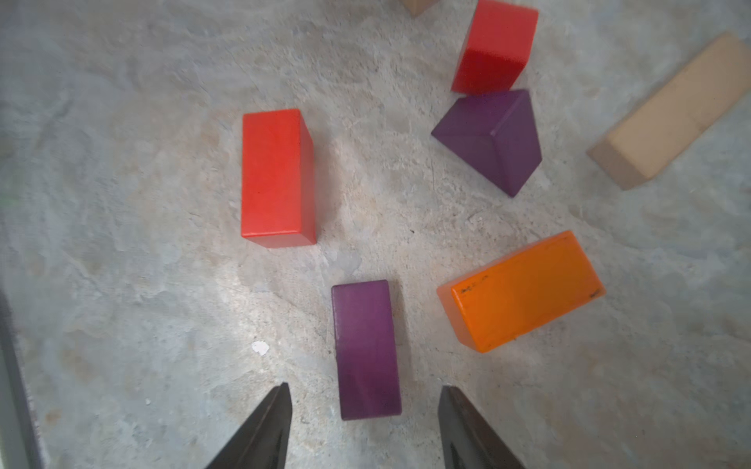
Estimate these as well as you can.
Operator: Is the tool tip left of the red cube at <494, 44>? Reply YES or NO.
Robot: YES
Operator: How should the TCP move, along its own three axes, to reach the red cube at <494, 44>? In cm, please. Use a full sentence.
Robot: The fingertips will meet the red cube at <494, 44> after a gripper-frame move of 6.2 cm to the right, 11.1 cm up and 9.6 cm forward.
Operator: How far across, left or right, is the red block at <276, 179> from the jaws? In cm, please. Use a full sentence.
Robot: The side-to-side move that centers the gripper on the red block at <276, 179> is 4.5 cm to the left.
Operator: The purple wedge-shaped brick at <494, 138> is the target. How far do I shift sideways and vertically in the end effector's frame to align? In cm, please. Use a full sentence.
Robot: To center the purple wedge-shaped brick at <494, 138> on the tool axis, the gripper moves 5.9 cm to the right and 7.3 cm up.
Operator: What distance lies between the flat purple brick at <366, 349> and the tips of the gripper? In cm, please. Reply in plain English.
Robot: Distance from the fingertips to the flat purple brick at <366, 349>: 3.1 cm.
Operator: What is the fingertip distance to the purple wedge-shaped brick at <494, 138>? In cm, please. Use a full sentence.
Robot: The distance separating the purple wedge-shaped brick at <494, 138> from the fingertips is 11.7 cm.
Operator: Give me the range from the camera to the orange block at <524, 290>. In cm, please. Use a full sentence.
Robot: The z-distance from the camera to the orange block at <524, 290> is 11.2 cm.
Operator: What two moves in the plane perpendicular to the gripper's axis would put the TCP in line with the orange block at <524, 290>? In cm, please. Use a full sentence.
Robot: The in-plane displacement from the gripper axis to the orange block at <524, 290> amounts to 6.6 cm to the right and 2.0 cm up.
